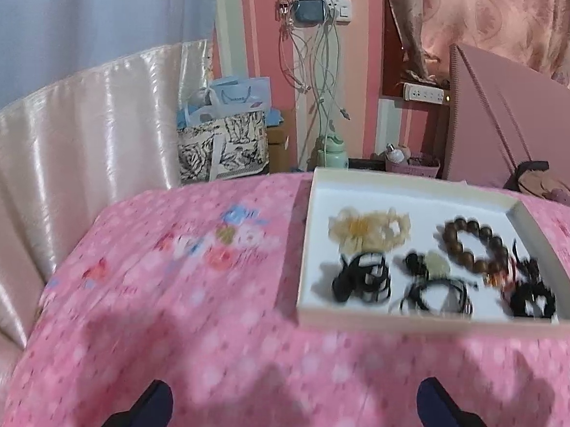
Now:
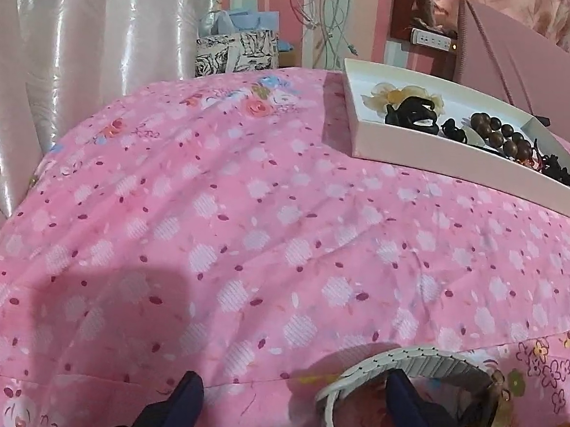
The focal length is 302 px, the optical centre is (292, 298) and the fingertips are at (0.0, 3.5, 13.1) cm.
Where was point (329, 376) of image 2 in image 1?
out of view
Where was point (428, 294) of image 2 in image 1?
out of view
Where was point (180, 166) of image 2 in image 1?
[153, 344]
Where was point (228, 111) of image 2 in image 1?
[191, 274]
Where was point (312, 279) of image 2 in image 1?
out of view
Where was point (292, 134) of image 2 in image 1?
[244, 307]
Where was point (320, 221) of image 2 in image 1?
[256, 415]
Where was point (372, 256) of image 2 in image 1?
out of view
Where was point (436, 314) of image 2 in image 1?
out of view
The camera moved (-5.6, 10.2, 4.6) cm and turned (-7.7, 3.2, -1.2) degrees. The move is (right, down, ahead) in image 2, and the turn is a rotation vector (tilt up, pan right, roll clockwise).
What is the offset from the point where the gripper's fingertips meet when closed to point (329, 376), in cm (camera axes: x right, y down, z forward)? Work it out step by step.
Match in image 1: out of view, so can't triangulate
Depth by eye ≈ 12.3 cm
Right of the camera ≈ 1.6 cm
Down from the camera ≈ 3.3 cm
Offset = (right, down, depth) - fingertips = (1.6, 3.3, 12.3) - (0.0, 3.5, 13.1) = (1.6, -0.2, -0.8) cm
Between the fingers? yes
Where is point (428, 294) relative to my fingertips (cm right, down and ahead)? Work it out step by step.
Match in image 1: out of view, so can't triangulate
Depth by eye ≈ 14.7 cm
Right of the camera ≈ 7.2 cm
Down from the camera ≈ -0.2 cm
Offset = (right, down, depth) - fingertips = (7.2, -0.2, 14.7) - (0.0, 3.5, 13.1) = (7.2, -3.7, 1.6) cm
Between the fingers? no
